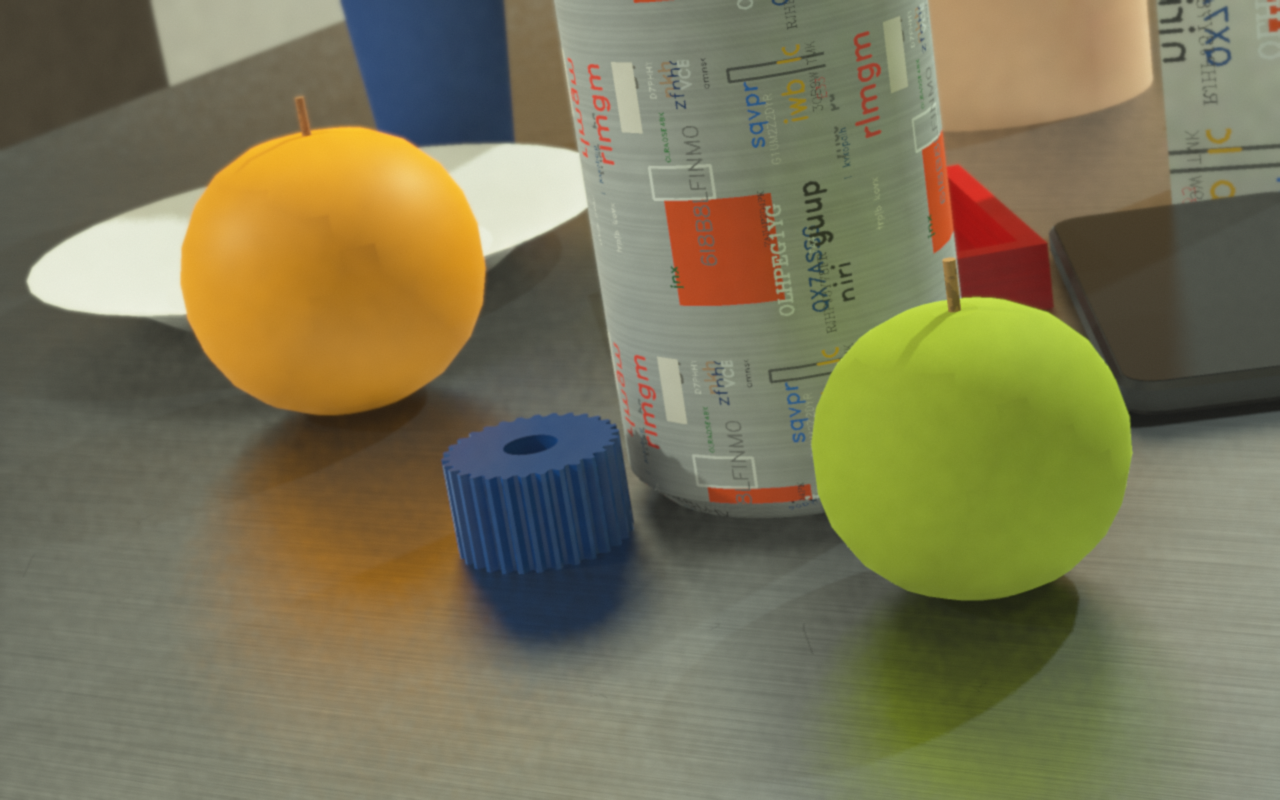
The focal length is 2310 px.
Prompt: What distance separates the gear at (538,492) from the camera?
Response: 493 mm.

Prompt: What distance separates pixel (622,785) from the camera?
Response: 402 mm.

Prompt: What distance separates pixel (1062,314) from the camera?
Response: 608 mm.

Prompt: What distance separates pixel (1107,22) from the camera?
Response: 811 mm.

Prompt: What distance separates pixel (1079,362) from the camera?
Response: 431 mm.

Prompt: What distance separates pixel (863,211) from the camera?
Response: 481 mm.

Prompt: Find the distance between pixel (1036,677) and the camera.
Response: 416 mm.

